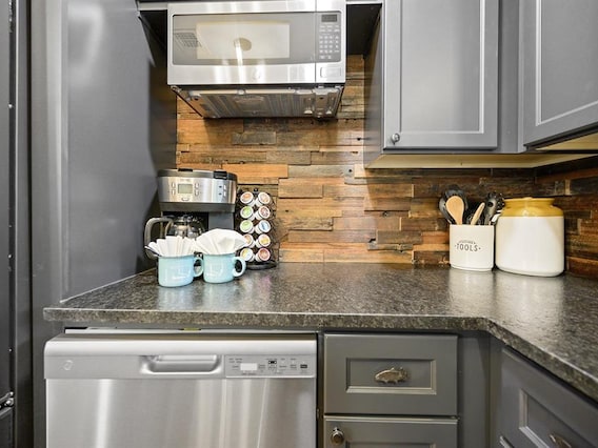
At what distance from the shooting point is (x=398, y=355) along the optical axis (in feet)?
2.33

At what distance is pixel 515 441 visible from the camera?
628 millimetres

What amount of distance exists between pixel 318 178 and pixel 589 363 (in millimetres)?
1077

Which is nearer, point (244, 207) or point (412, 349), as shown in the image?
point (412, 349)

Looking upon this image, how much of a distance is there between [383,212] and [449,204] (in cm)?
27

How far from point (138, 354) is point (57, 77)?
2.39 feet

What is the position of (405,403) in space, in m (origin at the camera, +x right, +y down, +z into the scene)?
(0.25, 0.41, 0.71)

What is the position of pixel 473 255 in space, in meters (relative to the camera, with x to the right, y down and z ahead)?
(0.69, 0.12, 1.22)

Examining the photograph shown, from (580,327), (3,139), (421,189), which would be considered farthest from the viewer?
(421,189)

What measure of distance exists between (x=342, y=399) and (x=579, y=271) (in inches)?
41.7

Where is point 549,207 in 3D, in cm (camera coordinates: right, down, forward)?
(92, -6, 114)

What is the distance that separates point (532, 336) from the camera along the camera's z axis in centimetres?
57

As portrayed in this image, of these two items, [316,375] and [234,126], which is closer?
[316,375]

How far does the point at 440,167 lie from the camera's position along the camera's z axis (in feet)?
4.43

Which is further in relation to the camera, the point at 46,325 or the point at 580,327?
the point at 46,325

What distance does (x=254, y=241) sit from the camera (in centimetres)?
123

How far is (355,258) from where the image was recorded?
139 cm

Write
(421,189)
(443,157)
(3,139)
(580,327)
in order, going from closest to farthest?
1. (580,327)
2. (3,139)
3. (443,157)
4. (421,189)

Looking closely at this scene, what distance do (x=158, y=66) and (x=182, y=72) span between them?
316mm

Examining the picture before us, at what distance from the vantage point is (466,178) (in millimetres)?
1371

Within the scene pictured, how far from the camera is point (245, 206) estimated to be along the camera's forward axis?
4.10 ft

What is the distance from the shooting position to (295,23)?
39.7 inches

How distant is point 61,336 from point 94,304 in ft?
0.35
